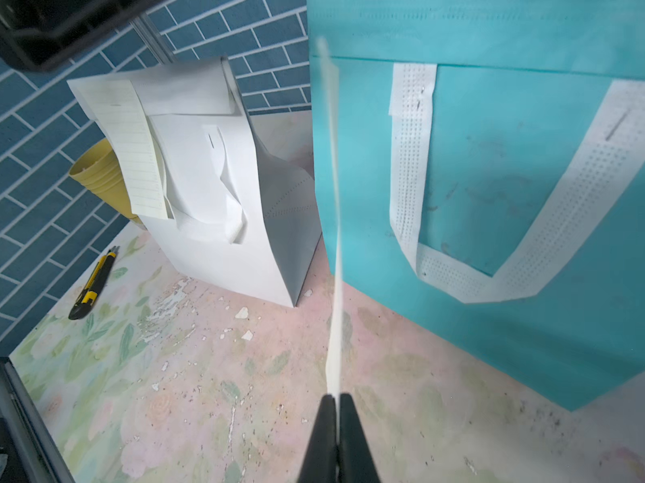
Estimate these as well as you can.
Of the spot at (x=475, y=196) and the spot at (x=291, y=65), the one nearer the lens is the spot at (x=475, y=196).
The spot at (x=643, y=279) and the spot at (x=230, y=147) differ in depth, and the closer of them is the spot at (x=643, y=279).
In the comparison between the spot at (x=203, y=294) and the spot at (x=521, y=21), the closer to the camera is the spot at (x=521, y=21).
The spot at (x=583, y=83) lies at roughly 12 centimeters from the camera.
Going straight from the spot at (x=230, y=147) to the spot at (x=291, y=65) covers 45 centimeters.
